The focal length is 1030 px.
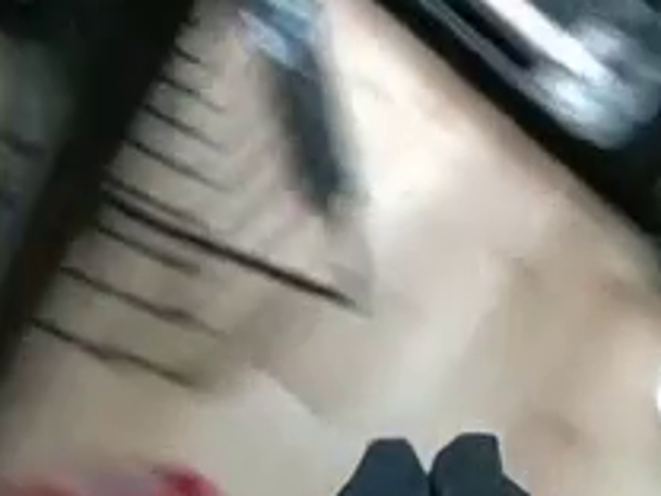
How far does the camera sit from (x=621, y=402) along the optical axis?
0.531 metres

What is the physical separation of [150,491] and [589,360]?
277 mm

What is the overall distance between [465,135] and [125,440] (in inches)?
13.42

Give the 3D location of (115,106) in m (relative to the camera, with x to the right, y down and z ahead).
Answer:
(-0.043, -0.028, 0.210)

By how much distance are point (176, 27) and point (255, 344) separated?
9.27 inches

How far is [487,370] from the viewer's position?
1.607ft

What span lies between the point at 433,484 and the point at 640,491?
17.00 inches

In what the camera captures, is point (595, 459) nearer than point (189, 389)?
No

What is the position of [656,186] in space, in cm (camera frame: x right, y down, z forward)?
(20.8, -3.9, 65.9)

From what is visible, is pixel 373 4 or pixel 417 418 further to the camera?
pixel 373 4

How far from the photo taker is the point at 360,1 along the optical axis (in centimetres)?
67.4

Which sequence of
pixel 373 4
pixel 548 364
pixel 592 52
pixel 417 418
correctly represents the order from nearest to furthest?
1. pixel 417 418
2. pixel 548 364
3. pixel 373 4
4. pixel 592 52

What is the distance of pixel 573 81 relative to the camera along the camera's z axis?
71.7cm

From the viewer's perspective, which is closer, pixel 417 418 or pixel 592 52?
pixel 417 418

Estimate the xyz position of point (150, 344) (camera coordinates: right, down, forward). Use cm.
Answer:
(-6.8, 3.7, 39.2)

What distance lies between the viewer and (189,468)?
14.31 inches

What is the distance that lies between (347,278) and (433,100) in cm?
19.5

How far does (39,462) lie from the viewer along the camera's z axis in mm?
334

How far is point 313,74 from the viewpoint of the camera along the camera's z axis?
565 mm

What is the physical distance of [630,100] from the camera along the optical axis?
0.726m

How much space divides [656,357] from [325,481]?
0.264 metres

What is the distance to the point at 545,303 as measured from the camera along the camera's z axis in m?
0.554

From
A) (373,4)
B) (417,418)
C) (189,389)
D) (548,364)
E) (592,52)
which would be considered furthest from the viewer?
(592,52)
